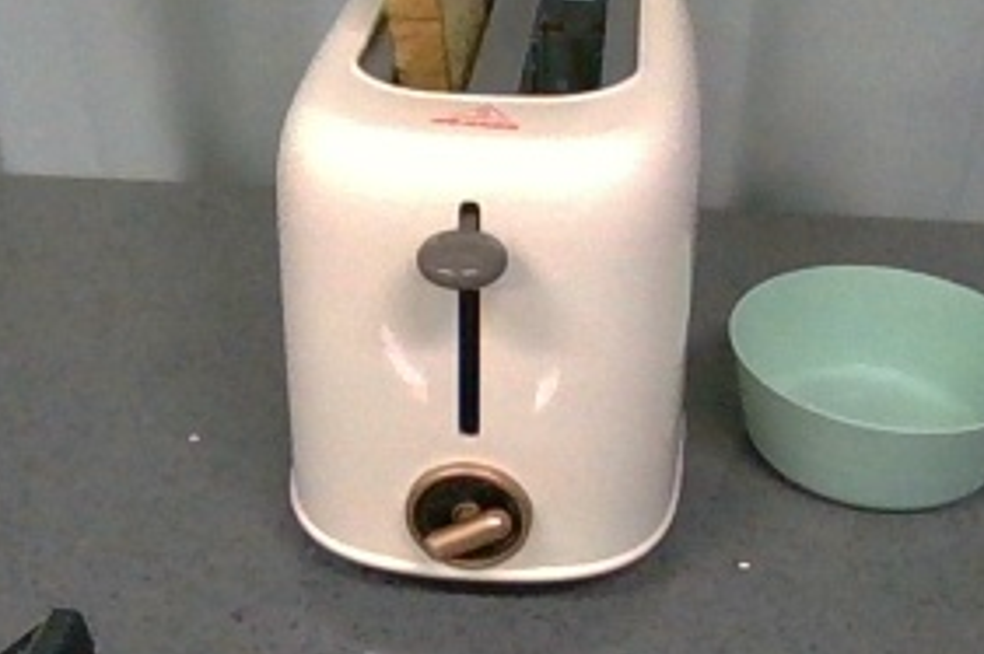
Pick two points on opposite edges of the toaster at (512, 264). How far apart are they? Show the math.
Real size ≈ 12.2 cm
Edge pixels: (281, 264), (691, 264)
Size in the image = 691 - 281 = 410 px
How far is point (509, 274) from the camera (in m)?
0.391
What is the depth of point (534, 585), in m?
0.477
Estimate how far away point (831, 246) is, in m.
0.716
